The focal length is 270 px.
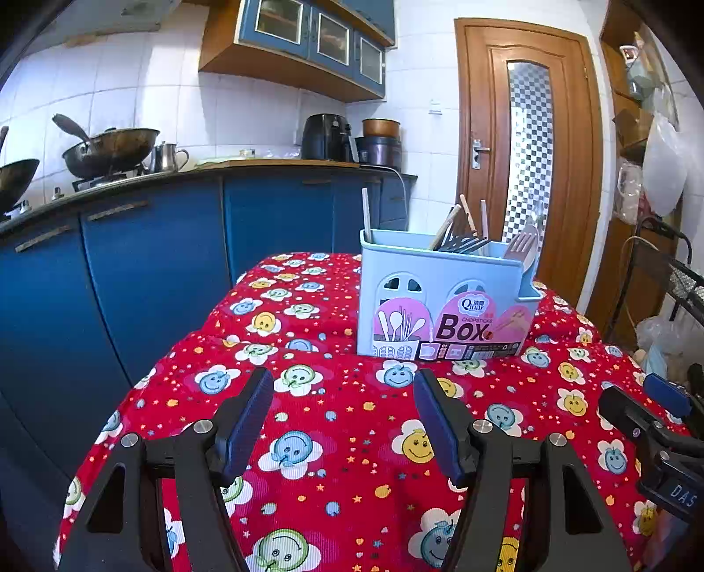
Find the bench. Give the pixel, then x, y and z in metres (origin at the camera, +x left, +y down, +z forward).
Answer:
(352, 440), at (-0.004, 0.095, 0.168)

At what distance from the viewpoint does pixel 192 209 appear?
562 millimetres

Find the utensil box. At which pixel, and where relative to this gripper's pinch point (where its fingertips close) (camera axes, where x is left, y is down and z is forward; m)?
[444,299], offset (-0.085, -0.036, 0.092)

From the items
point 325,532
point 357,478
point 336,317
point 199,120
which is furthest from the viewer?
point 199,120

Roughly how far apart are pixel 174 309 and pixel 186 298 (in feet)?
0.142

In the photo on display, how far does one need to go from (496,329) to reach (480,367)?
4.1 cm

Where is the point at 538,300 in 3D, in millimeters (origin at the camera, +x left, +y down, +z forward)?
(-194, -1, 224)

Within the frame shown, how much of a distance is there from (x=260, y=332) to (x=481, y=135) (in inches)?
61.80

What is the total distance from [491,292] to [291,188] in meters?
0.749

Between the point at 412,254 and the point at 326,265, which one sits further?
the point at 326,265

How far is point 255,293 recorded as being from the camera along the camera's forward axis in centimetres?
36.4

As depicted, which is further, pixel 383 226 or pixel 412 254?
pixel 383 226

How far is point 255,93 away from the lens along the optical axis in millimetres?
1008

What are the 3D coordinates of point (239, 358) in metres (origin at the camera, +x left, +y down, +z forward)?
(0.102, 0.054, 0.242)

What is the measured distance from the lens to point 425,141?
4.537 ft

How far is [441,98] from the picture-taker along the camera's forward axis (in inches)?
47.52

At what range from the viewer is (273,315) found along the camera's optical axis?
31.5 cm

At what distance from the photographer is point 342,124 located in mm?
1136

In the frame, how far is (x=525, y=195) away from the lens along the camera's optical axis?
3.871ft
